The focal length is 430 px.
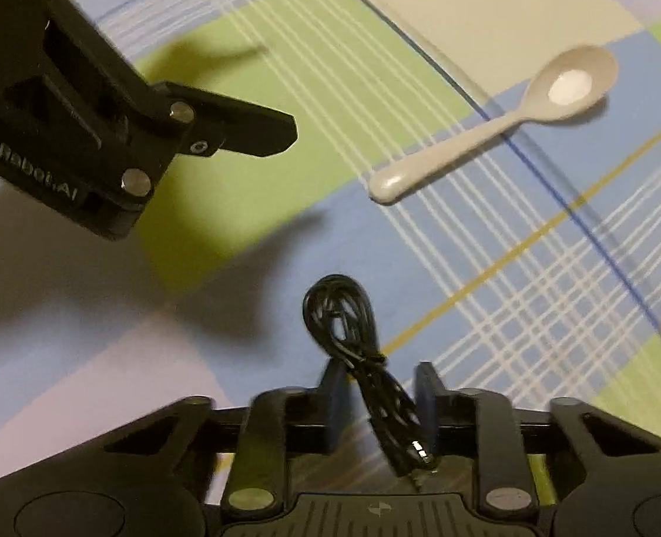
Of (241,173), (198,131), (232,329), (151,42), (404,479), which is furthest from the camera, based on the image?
(151,42)

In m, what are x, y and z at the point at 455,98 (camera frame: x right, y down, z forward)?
(0.060, -0.084, 0.199)

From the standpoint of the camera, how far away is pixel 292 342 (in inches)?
6.49

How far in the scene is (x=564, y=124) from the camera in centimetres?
19.3

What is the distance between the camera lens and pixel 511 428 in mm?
74

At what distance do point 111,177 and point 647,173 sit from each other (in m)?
0.23

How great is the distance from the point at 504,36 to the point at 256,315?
202 millimetres

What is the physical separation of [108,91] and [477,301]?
0.483 ft

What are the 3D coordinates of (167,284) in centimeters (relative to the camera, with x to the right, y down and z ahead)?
(-6.7, 0.7, 17.3)

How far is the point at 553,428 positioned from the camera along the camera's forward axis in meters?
0.08

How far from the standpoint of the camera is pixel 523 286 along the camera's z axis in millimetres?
169

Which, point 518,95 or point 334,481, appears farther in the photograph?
point 518,95

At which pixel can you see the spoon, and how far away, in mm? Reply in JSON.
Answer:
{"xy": [504, 120], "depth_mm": 191}

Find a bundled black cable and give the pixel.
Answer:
(363, 349)

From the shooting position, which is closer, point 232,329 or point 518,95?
point 232,329

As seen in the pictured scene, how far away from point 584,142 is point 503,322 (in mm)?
107

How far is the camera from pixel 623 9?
0.22m

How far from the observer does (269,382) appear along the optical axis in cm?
16.0

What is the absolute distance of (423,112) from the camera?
197mm
